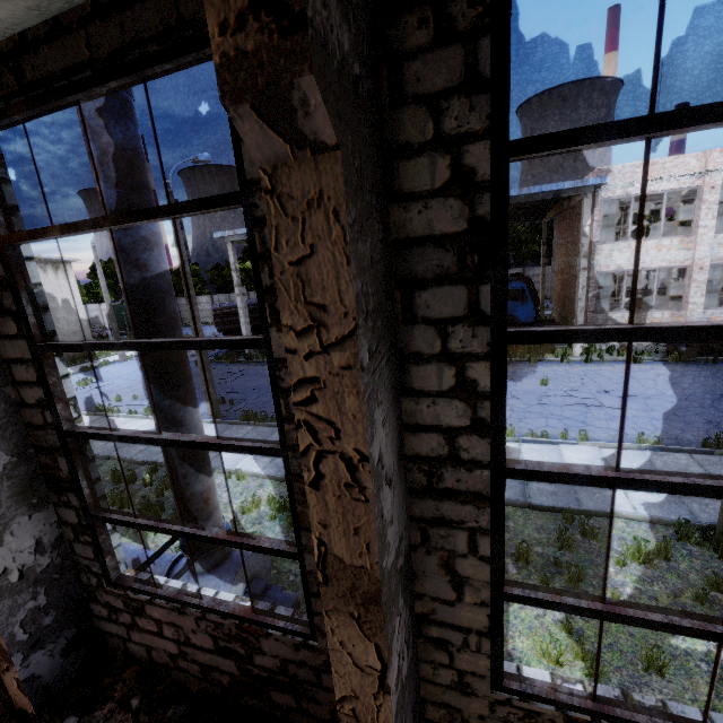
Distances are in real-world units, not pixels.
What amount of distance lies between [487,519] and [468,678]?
162 centimetres

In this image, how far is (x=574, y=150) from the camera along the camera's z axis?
6.57 ft

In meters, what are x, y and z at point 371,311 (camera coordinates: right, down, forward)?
(0.05, -0.27, 1.91)

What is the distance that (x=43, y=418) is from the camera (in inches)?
157

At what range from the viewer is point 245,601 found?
4125 millimetres

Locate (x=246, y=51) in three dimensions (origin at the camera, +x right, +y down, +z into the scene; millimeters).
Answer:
(-419, -1133, 1321)

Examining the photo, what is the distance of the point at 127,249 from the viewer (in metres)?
4.27

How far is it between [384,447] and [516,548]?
5721 millimetres

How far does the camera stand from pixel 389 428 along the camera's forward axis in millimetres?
2258

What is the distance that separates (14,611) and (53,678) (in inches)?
44.5

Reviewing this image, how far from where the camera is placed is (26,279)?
12.0ft

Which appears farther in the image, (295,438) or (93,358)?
(93,358)

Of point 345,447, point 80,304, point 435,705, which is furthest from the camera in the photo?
point 80,304

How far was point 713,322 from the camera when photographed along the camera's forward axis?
1.99 metres

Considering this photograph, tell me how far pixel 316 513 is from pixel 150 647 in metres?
4.41

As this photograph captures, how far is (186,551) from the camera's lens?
529 centimetres

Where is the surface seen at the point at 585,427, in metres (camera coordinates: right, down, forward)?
(6.90, 2.03, 11.12)

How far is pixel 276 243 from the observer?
1712 mm

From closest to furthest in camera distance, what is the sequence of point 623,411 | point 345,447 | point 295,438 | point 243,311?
point 345,447, point 295,438, point 623,411, point 243,311

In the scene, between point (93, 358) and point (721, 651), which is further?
point (93, 358)

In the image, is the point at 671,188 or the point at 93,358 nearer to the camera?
the point at 671,188

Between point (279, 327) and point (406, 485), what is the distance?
1.54 m

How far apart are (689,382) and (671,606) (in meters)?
11.9
